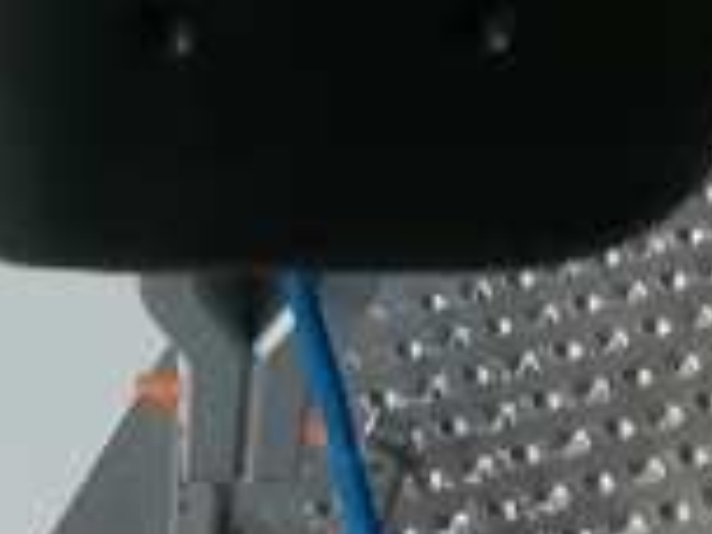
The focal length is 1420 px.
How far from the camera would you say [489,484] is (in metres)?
0.385

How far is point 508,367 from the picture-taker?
0.413 m

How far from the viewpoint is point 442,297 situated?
0.427 m

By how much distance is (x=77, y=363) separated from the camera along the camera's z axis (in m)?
0.423

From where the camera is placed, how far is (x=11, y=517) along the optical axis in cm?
38.5

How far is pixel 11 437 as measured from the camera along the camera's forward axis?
0.402 meters

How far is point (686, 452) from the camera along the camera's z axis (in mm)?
402

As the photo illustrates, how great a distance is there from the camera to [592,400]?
0.413 m
